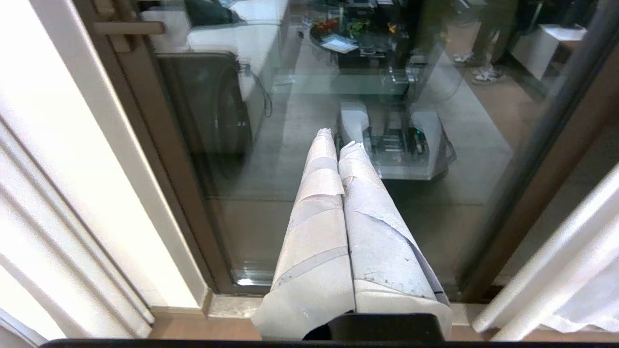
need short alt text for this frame Wrapped gripper fingers point at a dark glass door that reflects a room, with curtains on both sides.
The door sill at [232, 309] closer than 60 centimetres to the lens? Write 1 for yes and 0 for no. 0
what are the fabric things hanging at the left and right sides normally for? covering the window or glass door
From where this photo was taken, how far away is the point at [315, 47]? about 59.7 centimetres
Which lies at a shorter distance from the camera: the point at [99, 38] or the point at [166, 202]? the point at [99, 38]
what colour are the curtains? white
